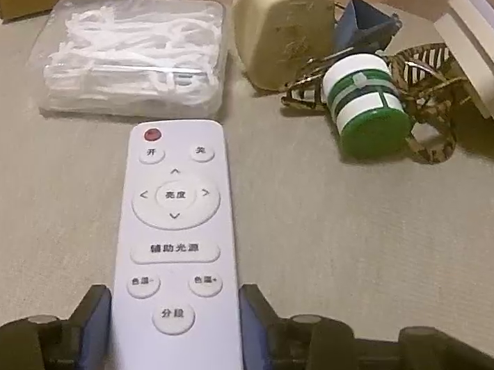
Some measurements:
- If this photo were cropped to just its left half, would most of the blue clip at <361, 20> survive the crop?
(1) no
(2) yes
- 1
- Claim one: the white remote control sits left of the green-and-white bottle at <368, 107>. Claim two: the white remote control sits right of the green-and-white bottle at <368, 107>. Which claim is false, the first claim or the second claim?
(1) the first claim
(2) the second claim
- 2
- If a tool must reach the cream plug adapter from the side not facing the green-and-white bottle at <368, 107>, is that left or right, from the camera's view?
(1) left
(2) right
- 1
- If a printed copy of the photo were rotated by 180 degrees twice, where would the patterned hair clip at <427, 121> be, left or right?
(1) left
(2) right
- 2
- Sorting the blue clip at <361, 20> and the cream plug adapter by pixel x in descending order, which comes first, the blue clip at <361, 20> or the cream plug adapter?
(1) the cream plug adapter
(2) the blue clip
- 2
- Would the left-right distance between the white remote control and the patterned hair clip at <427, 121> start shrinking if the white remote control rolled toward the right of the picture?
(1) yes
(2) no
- 1
